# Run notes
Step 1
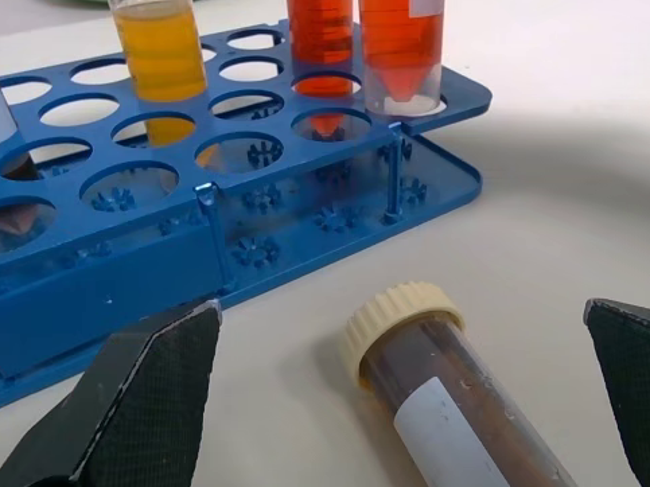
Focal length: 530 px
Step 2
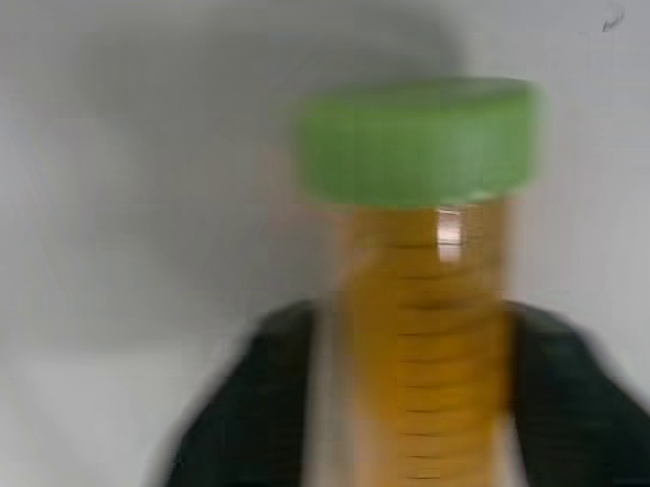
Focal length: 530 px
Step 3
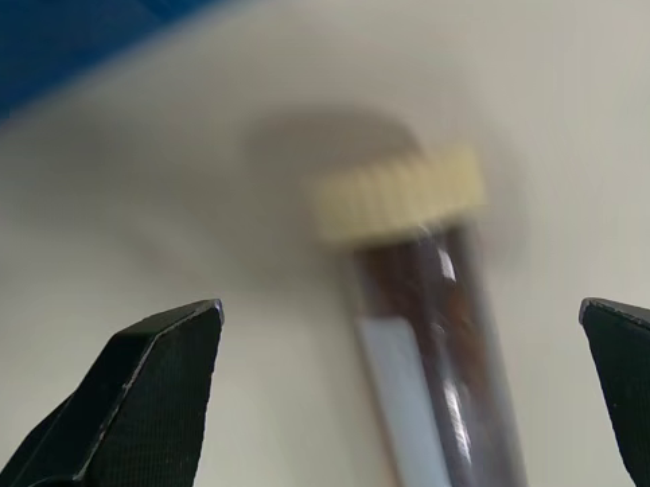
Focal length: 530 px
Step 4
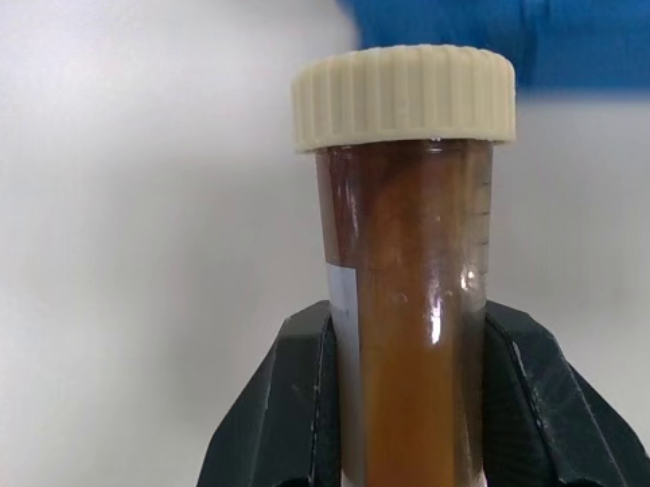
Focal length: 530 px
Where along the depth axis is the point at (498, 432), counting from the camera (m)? Its depth is about 0.072 m.
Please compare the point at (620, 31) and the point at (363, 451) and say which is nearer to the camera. The point at (363, 451) is closer.
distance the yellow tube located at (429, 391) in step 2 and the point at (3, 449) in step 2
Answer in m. Best guess: 0.106 m.
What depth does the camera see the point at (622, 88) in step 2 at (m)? Somewhere near 0.086 m.
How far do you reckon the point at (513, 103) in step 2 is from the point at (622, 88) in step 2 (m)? ~0.028 m
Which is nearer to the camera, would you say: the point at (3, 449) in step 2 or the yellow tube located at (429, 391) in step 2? The nearer one is the yellow tube located at (429, 391) in step 2.
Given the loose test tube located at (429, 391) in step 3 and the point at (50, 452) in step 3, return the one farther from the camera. The loose test tube located at (429, 391) in step 3 is further away.
